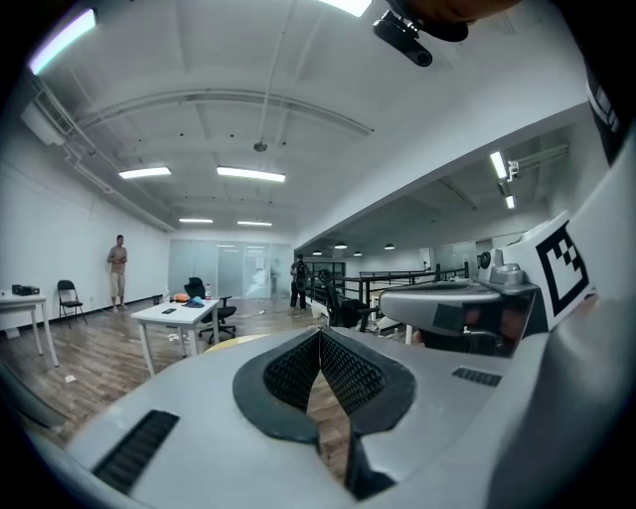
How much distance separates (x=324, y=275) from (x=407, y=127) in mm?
2262

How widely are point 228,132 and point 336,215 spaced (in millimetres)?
2819

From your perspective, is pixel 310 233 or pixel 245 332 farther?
pixel 310 233

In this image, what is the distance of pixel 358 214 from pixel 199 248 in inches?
246.16

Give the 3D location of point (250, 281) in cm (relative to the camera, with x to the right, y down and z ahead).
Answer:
(-290.1, 118.5, 592.8)

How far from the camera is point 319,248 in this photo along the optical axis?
727.0cm

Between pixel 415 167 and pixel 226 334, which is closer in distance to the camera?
pixel 415 167

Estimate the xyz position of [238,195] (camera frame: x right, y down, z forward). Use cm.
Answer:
(-282.2, -203.7, 467.7)

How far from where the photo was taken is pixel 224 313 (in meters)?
2.170

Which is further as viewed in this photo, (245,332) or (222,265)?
(222,265)

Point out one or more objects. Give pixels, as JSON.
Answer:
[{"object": "yellow table", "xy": [234, 340]}]

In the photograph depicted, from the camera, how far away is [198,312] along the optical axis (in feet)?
3.666

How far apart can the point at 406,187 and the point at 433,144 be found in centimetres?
62.0

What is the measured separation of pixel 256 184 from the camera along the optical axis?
4.138 meters

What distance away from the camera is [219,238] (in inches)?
220.94

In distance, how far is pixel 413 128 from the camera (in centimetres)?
141.1

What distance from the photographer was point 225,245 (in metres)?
5.676

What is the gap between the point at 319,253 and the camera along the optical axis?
7220 mm
